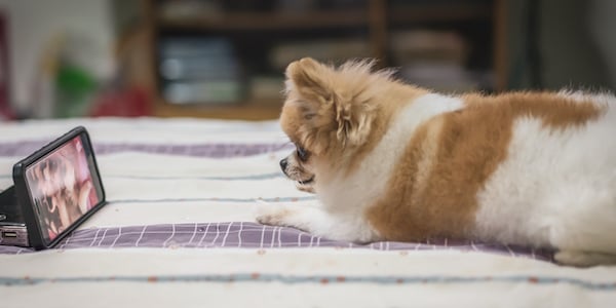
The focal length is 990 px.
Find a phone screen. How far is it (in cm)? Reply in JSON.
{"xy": [63, 187], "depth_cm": 92.8}
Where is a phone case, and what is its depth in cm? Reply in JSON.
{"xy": [27, 198], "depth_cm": 87.4}
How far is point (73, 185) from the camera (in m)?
0.944
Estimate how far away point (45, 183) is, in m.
0.902
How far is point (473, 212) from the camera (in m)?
0.859
